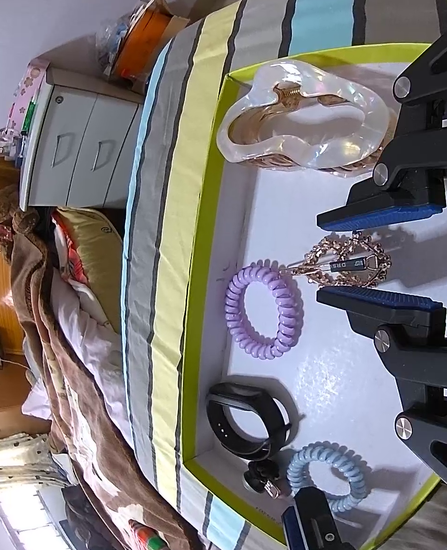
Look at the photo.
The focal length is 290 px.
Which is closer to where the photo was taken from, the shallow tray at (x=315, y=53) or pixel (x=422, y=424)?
pixel (x=422, y=424)
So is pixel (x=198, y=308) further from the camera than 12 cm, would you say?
Yes.
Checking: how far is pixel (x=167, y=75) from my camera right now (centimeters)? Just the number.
23.5
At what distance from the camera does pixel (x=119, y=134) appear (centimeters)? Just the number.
78.4
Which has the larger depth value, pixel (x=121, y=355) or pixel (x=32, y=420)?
pixel (x=32, y=420)
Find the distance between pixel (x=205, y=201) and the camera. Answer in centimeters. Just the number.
15.4
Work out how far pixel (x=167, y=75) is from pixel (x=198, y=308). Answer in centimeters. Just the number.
22.9
